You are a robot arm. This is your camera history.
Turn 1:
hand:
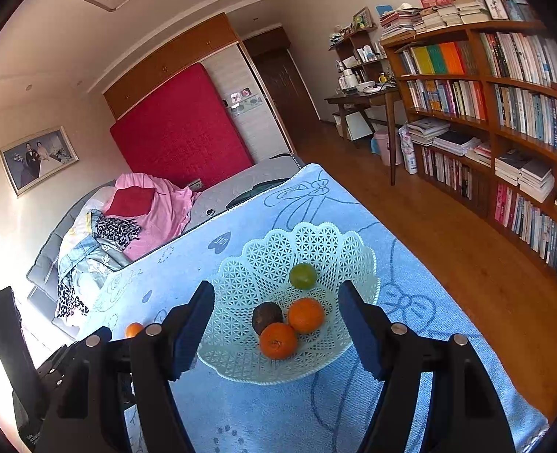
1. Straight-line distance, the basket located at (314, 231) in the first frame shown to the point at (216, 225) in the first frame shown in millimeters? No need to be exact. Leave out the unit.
362
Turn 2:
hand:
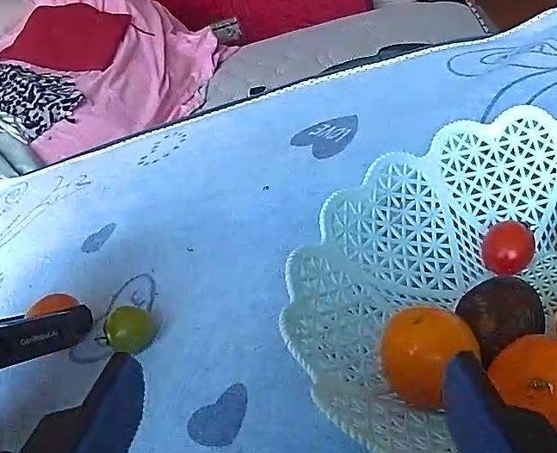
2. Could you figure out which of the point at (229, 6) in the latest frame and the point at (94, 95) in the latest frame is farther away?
point at (229, 6) in the latest frame
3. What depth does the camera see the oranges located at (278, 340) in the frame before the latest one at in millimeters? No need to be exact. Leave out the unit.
198
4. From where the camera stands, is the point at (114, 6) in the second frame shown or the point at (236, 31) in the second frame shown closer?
point at (114, 6) in the second frame shown
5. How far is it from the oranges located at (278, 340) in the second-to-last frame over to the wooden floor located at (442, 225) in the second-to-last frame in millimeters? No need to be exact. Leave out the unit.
1338
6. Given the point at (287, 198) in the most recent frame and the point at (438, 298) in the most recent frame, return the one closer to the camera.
point at (438, 298) in the most recent frame
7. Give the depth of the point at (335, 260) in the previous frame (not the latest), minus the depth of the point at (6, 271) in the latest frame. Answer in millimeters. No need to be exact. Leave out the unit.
-182
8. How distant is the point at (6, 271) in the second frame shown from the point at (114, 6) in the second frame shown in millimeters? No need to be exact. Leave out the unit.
1871
